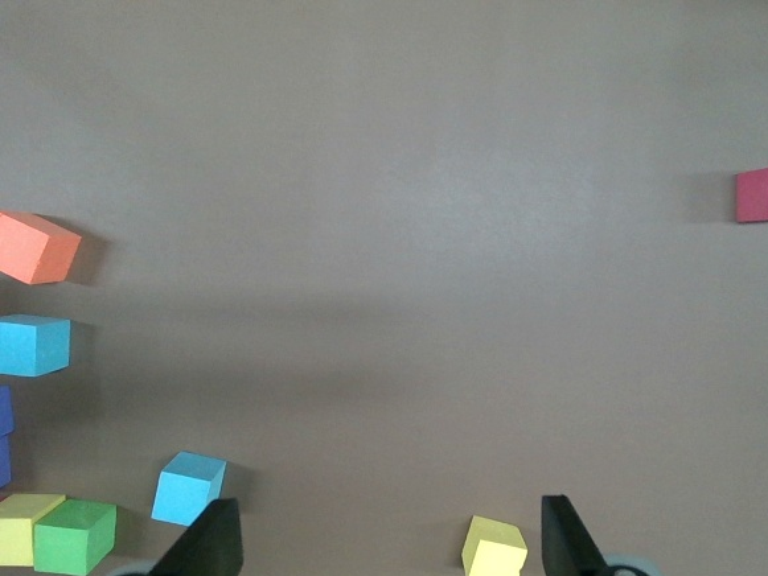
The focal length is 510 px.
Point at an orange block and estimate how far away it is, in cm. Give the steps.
Location: (36, 250)
Opposite edges: (19, 279), (43, 218)
Apparent size = √((43 − 19)² + (279 − 218)²) = 66 px
Physical size ≈ 7.3 cm
Distance from the camera = focal length × physical size ÷ apparent size = 510 × 7.3 ÷ 66 = 56.4 cm
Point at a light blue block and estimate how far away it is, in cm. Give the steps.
Location: (192, 476)
Opposite edges: (181, 525), (196, 455)
Apparent size = √((196 − 181)² + (525 − 455)²) = 72 px
Physical size ≈ 8.2 cm
Distance from the camera = focal length × physical size ÷ apparent size = 510 × 8.2 ÷ 72 = 58.1 cm
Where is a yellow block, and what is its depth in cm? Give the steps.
Location: (21, 509)
Opposite edges: (33, 494), (33, 564)
Apparent size = 564 − 494 = 70 px
Physical size ≈ 8.3 cm
Distance from the camera = focal length × physical size ÷ apparent size = 510 × 8.3 ÷ 70 = 60.5 cm
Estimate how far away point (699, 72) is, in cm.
61.2
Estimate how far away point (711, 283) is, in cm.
64.8
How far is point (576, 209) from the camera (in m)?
0.629
